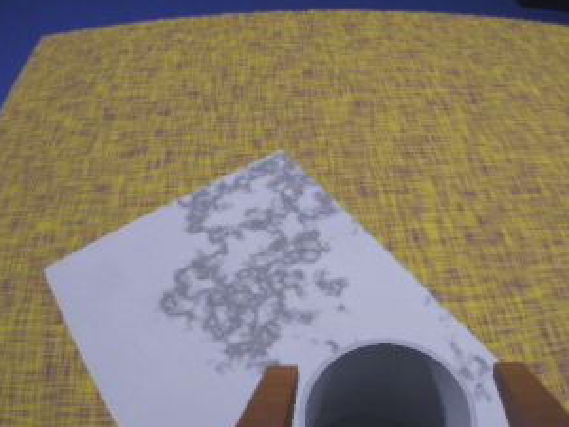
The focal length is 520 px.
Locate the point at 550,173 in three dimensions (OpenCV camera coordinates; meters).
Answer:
(0.258, -0.042, 0.456)

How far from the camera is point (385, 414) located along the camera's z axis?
0.978ft

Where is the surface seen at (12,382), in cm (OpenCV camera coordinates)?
(-19.9, 11.6, 32.3)

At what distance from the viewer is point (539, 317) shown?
1.145 feet

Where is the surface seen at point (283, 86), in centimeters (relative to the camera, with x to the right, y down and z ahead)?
(-0.3, -13.7, 54.8)

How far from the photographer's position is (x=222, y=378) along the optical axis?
1.070 ft

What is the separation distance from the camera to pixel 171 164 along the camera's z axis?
0.467m

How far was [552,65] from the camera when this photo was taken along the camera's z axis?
1.966 feet

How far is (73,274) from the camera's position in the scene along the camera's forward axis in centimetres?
38.5

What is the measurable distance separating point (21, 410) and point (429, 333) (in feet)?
0.961

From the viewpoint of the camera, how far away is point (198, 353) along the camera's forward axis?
33.9cm

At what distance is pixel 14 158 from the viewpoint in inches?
19.04

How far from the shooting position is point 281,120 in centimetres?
50.7
